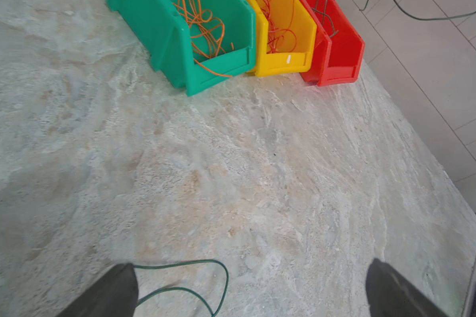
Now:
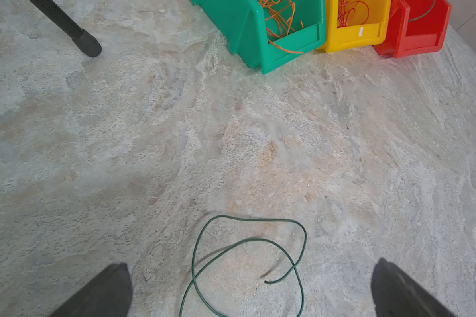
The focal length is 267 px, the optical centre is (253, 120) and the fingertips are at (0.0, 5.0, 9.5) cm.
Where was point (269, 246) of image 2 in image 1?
[185, 294]
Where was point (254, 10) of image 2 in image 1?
[179, 27]
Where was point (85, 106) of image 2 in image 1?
out of view
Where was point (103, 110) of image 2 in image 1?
out of view
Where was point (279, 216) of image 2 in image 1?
[199, 256]
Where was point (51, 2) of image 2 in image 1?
out of view
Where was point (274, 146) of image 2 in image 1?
[198, 175]
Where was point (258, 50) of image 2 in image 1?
[183, 70]
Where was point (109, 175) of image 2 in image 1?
out of view
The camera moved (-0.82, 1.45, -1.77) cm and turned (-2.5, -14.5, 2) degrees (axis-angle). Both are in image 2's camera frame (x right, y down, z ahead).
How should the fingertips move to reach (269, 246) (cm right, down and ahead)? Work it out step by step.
Match in image 1: (185, 294)
Lens distortion: small
Without the rotation = (185, 294) rotated by (2.5, 14.5, -2) degrees = (260, 274)
Shift in y = 274 − 246 = 28 px
Pixels from centre = 274 − 120 = 154 px
Depth = (focal length × move down − pixels from centre × move ahead) ÷ shift = (267 × 1.45 − 154 × (-1.77)) ÷ 28 = (387.15 − (-272.58)) ÷ 28 = 659.73 ÷ 28 = 23.6 cm
Right of the camera ≈ 1.4 cm
Down from the camera ≈ 10.4 cm
From the fingertips = (right, down, depth) − fingertips = (1.4, 10.4, 23.6) − (0.0, 5.0, 9.5) = (1.4, 5.4, 14.1) cm
Between the fingers? no
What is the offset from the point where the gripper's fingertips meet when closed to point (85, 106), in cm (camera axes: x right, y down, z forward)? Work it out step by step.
Match in image 1: out of view, so can't triangulate
Depth by eye ≈ 25.3 cm
Right of the camera = (x − centre x) × depth ÷ focal length = (85 − 253) × 25.3 ÷ 267 = -15.9 cm
Down from the camera = (y − centre y) × depth ÷ focal length = (106 − 120) × 25.3 ÷ 267 = -1.3 cm
From the fingertips = (right, down, depth) − fingertips = (-15.9, -1.3, 25.3) − (0.0, 5.0, 9.5) = (-15.9, -6.3, 15.8) cm
Between the fingers? no
